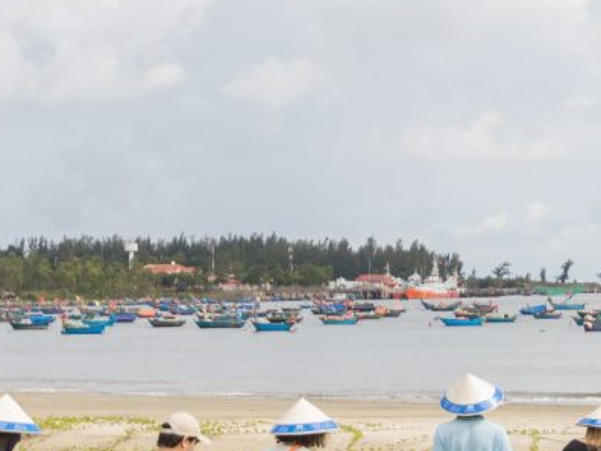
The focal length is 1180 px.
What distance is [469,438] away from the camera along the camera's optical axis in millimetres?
8107

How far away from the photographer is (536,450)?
68.2 ft

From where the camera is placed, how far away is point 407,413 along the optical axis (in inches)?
1334

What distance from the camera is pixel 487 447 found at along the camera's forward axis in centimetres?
808

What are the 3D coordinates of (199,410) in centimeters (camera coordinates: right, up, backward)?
(-306, -566, -3609)

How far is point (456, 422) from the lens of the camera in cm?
826

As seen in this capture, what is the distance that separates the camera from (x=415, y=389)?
50.3 meters

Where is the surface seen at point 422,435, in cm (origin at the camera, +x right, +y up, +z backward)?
(242, -416, -2314)

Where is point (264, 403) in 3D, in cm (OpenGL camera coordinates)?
(-120, -604, -4000)

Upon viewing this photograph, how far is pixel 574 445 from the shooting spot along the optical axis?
8.47m

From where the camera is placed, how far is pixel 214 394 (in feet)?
157

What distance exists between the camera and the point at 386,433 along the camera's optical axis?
938 inches
